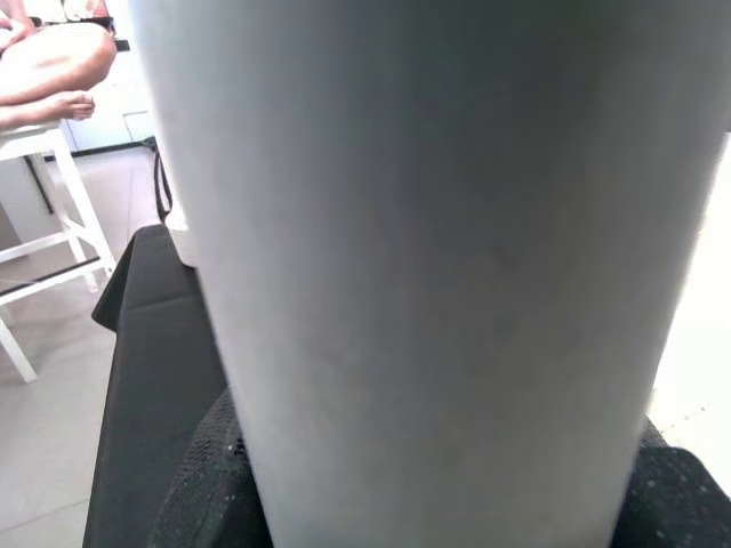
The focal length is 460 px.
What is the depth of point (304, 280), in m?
0.049
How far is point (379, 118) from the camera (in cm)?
4.1
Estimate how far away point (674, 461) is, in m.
0.063
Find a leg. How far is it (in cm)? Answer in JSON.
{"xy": [424, 263], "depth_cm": 4.5}
